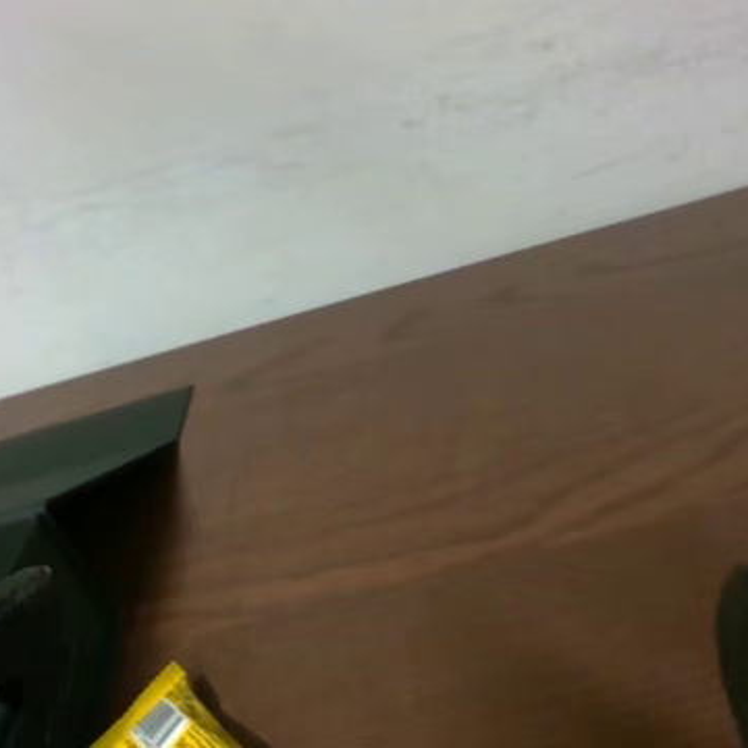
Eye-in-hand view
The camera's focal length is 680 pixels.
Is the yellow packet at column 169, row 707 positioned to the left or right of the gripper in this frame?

left

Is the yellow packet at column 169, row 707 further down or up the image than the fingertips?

down

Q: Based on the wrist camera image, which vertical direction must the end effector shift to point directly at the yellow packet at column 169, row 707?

down

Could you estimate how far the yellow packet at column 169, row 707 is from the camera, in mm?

277 mm

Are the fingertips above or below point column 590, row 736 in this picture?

above

